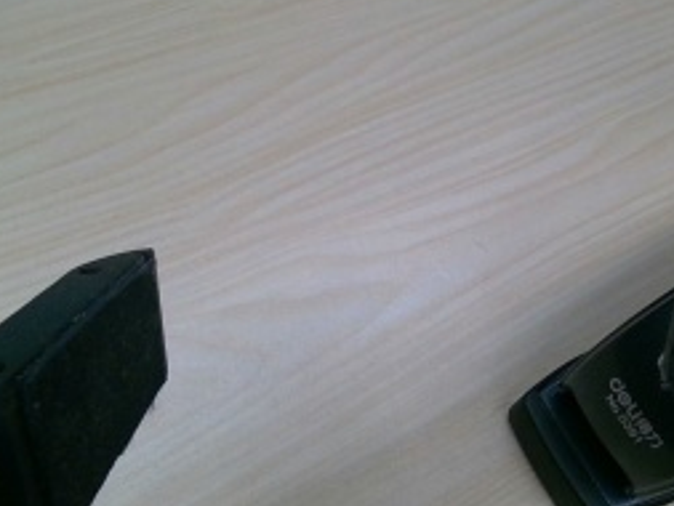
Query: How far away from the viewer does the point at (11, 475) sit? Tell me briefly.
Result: Maybe 6.6 centimeters.
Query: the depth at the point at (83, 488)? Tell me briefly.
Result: About 7.8 centimeters from the camera.
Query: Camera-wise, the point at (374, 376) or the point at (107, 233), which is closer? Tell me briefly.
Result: the point at (374, 376)
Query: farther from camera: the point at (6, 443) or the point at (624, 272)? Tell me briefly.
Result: The point at (624, 272) is further away.
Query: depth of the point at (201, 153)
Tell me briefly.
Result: Estimated at 25.8 centimeters.
